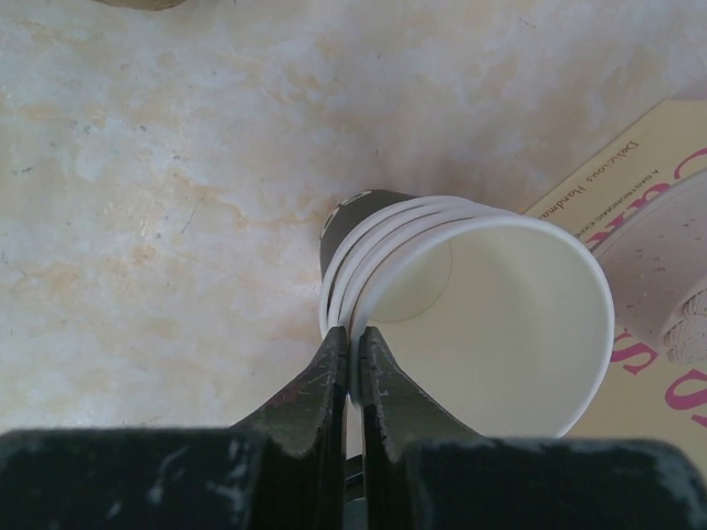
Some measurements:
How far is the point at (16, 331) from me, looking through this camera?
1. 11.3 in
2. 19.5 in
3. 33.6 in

1. 11.3 in

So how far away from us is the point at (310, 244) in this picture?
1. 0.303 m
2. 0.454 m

1. 0.303 m

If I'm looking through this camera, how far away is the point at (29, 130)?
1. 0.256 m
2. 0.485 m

1. 0.256 m

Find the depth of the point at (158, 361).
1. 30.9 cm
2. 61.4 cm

1. 30.9 cm

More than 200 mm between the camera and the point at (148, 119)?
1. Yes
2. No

1. Yes

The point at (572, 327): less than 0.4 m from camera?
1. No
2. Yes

2. Yes

